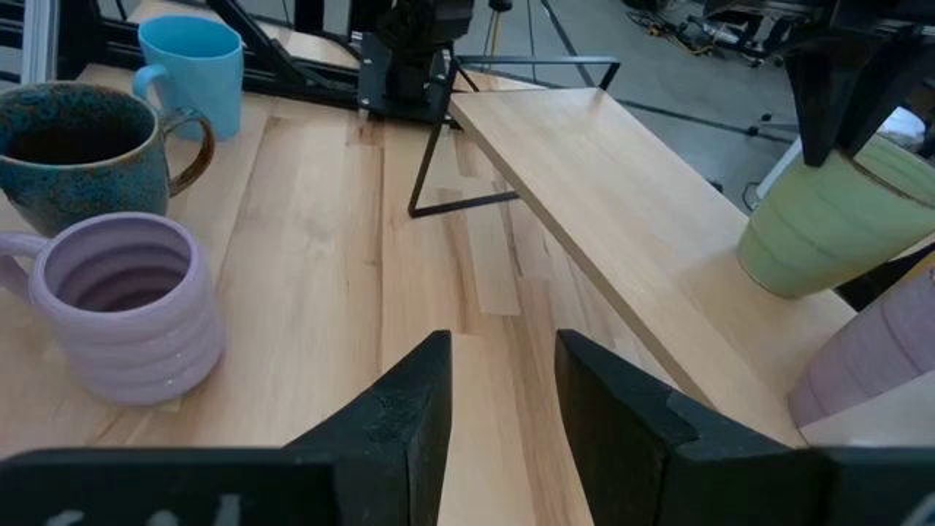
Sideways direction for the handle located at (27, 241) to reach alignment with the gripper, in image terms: right.
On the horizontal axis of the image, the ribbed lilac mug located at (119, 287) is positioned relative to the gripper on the left.
